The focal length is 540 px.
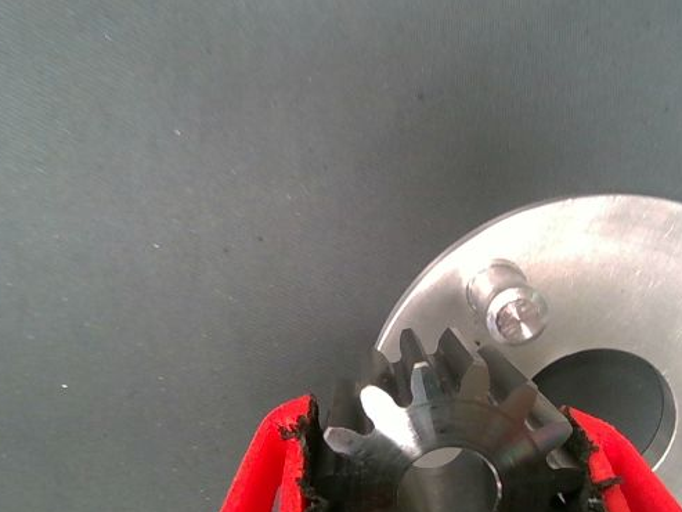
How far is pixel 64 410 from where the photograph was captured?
0.532 feet

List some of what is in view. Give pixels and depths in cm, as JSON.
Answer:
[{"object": "gear", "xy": [444, 485], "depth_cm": 8.1}]

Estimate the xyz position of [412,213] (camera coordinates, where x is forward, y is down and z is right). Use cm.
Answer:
(14.5, -1.1, 2.0)

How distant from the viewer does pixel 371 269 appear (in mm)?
149

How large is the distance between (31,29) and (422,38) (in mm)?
96

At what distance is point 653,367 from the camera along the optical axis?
146 mm

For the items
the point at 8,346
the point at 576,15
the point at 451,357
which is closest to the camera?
the point at 451,357

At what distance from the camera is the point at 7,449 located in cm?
16.6

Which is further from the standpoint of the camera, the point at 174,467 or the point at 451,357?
the point at 174,467

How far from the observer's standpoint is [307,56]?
0.455 feet

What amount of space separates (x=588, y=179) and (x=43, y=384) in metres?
0.165

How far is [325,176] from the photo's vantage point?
144mm

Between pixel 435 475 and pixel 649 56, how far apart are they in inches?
4.73

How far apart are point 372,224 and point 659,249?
77mm

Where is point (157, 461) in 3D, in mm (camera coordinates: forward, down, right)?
(165, 63, -56)

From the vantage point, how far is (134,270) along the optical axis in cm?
15.2

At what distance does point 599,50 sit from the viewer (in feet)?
0.444

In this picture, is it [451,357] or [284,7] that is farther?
[284,7]
